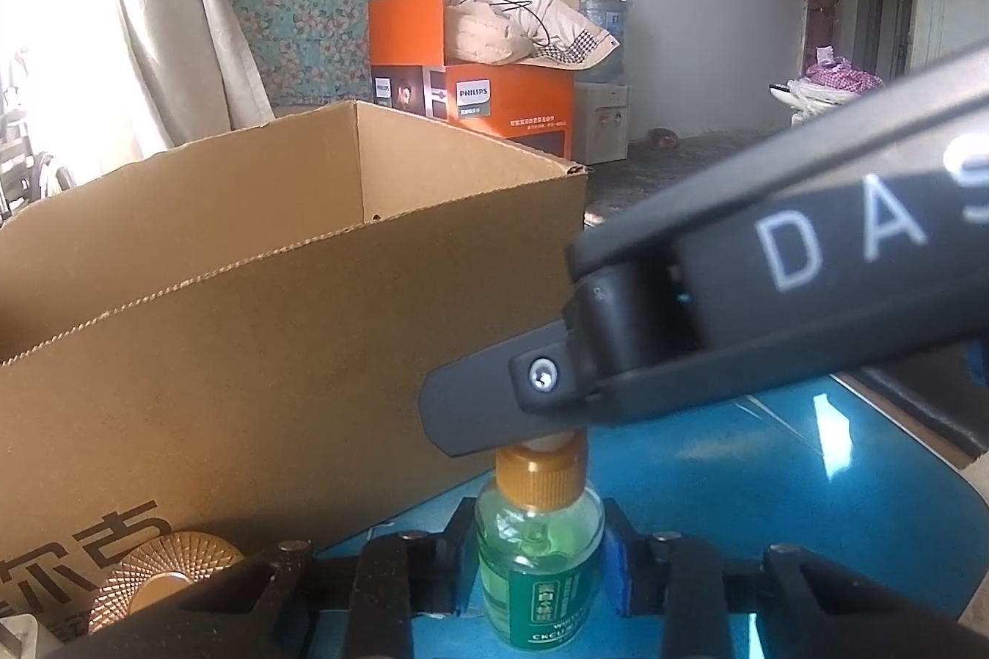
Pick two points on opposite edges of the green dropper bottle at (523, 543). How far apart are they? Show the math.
Real size: about 2.8 cm
Endpoints: (478, 547), (601, 537)
Size in the image = sqrt((601 - 478)^2 + (547 - 537)^2) = 123 px
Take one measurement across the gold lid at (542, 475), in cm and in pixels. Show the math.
Real size: about 2.0 cm
Endpoints: (498, 486), (586, 465)
Size in the image = sqrt((586 - 498)^2 + (486 - 465)^2) = 90 px
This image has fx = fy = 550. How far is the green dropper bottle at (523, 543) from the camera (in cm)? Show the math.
Depth = focal length * real size / size in the image = 550 * 2.8 / 123 = 12.5 cm
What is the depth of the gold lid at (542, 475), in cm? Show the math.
Depth = focal length * real size / size in the image = 550 * 2.0 / 90 = 12.2 cm
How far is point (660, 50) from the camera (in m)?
2.404
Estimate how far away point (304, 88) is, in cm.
163.4
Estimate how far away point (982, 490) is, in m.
0.207
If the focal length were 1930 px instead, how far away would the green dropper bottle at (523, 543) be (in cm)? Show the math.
Depth = focal length * real size / size in the image = 1930 * 2.8 / 123 = 43.9 cm
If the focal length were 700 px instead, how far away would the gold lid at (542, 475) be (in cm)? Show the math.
Depth = focal length * real size / size in the image = 700 * 2.0 / 90 = 15.6 cm
